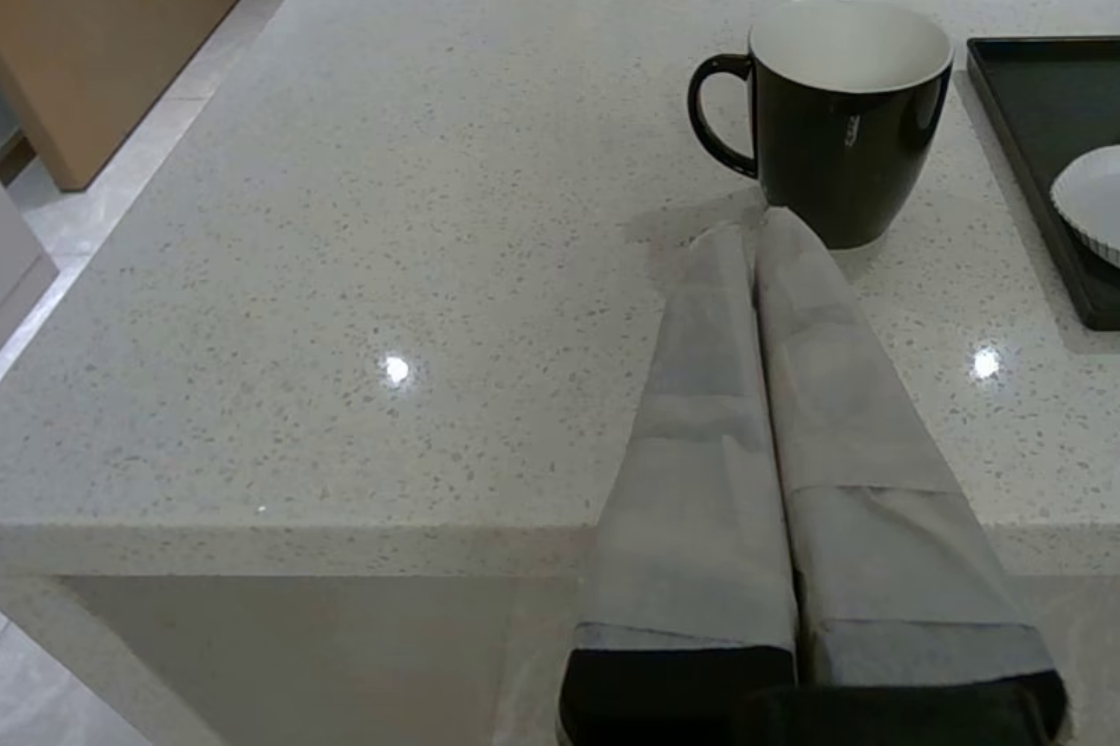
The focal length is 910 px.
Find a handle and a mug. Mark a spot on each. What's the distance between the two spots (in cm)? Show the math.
Handle: pixel (730, 63), depth: about 42.6 cm
Mug: pixel (842, 66), depth: about 45.3 cm
Difference across the image: about 5.7 cm
Depth difference = 45.3 - 42.6 = 2.7 cm
Distance = sqrt(difference across the image^2 + depth difference^2) = sqrt(5.7^2 + 2.7^2) = 6.3 cm
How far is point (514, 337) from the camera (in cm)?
41.8
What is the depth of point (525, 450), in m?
0.372
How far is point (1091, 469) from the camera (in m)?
0.359
